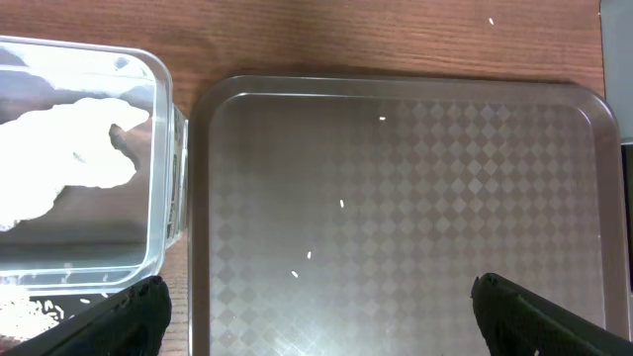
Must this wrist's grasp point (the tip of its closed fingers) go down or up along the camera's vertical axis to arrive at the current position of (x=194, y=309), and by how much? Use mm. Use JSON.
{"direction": "down", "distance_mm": 73}

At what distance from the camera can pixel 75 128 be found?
23.4 centimetres

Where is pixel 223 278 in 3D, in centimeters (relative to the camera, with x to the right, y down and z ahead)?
(-8.1, 8.4, 26.9)

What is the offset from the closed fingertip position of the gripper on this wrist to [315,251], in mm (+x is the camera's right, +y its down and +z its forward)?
(-3, 30, 186)

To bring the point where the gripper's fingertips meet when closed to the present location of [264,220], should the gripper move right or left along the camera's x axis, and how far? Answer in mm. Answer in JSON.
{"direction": "left", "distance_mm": 46}

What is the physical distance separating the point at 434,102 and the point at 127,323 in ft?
0.974

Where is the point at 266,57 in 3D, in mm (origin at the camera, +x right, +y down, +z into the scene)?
(-47, -108, 286)

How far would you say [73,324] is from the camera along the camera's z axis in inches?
2.62

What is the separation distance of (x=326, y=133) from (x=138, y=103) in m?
0.152

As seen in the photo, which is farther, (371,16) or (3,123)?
(371,16)

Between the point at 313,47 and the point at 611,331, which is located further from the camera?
the point at 611,331

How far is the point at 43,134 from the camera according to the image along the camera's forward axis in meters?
0.231

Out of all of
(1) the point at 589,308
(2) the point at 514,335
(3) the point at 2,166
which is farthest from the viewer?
(1) the point at 589,308

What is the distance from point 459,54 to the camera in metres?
0.316

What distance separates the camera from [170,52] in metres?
0.274

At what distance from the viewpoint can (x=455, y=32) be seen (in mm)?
316

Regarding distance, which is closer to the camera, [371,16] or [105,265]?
[105,265]

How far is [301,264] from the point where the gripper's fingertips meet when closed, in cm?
18.9

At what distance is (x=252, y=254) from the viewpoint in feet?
0.896

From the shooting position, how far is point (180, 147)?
0.236 metres

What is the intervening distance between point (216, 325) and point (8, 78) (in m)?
0.250

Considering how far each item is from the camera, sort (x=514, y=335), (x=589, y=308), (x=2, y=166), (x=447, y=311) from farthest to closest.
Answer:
(x=589, y=308) > (x=447, y=311) > (x=2, y=166) > (x=514, y=335)

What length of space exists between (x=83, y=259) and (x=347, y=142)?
0.235 m

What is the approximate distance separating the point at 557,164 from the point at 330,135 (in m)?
0.234

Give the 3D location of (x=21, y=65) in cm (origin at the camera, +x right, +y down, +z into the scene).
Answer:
(-21.5, -8.2, 23.0)

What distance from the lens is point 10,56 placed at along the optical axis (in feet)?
0.703

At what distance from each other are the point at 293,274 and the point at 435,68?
0.235 metres
